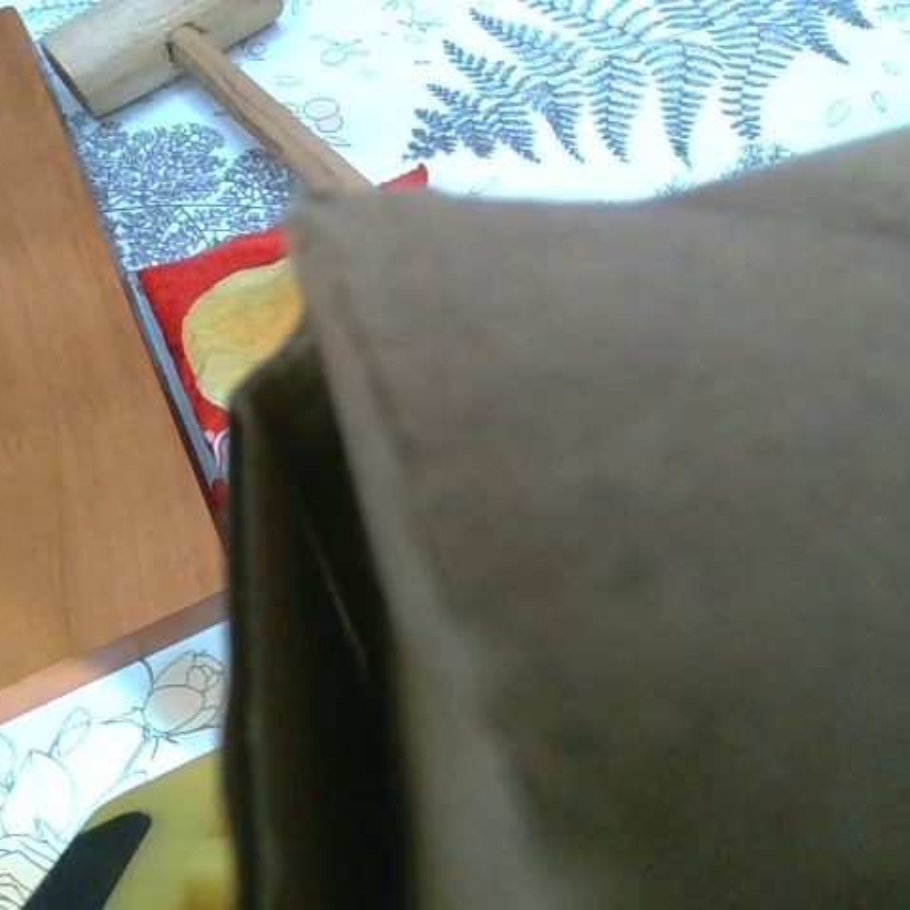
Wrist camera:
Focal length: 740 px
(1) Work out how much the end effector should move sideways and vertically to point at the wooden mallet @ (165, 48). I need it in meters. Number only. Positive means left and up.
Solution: [0.070, 0.086]
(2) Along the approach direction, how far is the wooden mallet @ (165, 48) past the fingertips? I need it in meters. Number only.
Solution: 0.184
